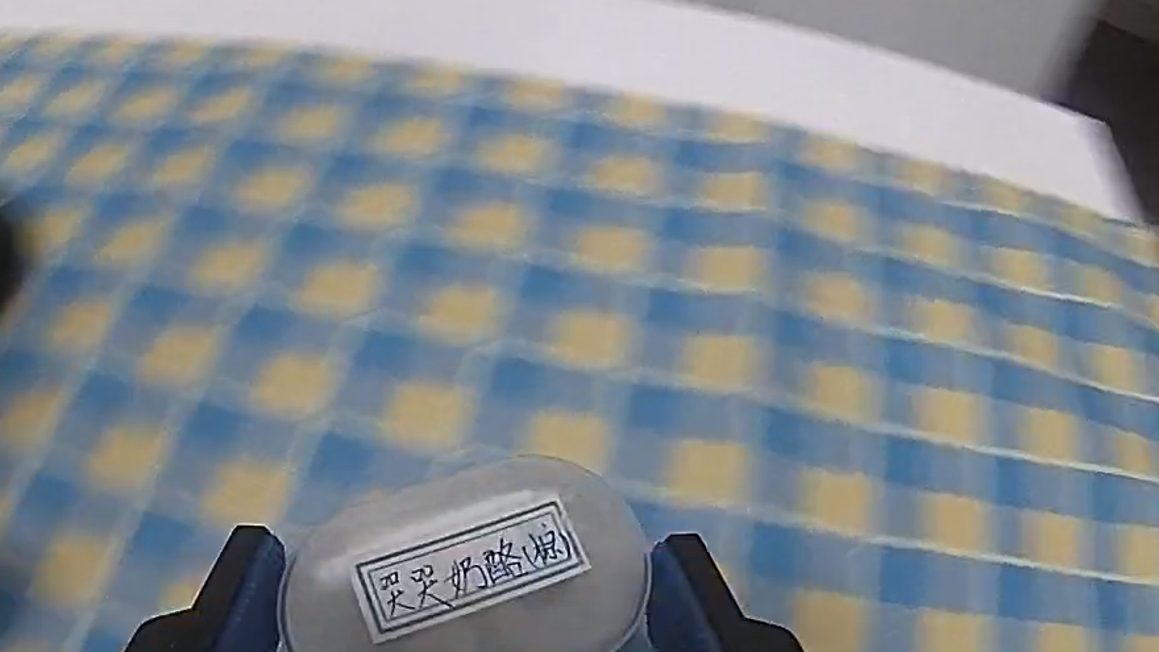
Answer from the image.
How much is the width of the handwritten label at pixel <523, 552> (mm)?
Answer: The width of the handwritten label at pixel <523, 552> is 12 millimeters.
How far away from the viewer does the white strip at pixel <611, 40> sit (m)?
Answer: The white strip at pixel <611, 40> is at a depth of 0.247 meters.
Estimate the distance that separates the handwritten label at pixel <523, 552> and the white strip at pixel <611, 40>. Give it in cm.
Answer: The distance separating the handwritten label at pixel <523, 552> and the white strip at pixel <611, 40> is roughly 18.5 centimeters.
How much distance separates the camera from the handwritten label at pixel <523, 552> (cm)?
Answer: The camera is separated from the handwritten label at pixel <523, 552> by 12.2 centimeters.
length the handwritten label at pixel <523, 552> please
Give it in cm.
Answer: The longest measurement of the handwritten label at pixel <523, 552> is around 3.5 centimeters.
